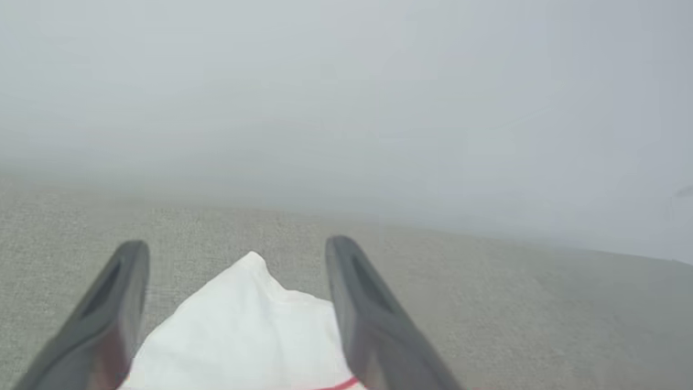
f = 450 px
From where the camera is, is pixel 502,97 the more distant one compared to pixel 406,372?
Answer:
yes
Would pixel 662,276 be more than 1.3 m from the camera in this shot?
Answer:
no
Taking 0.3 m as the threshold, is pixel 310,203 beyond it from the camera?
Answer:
yes
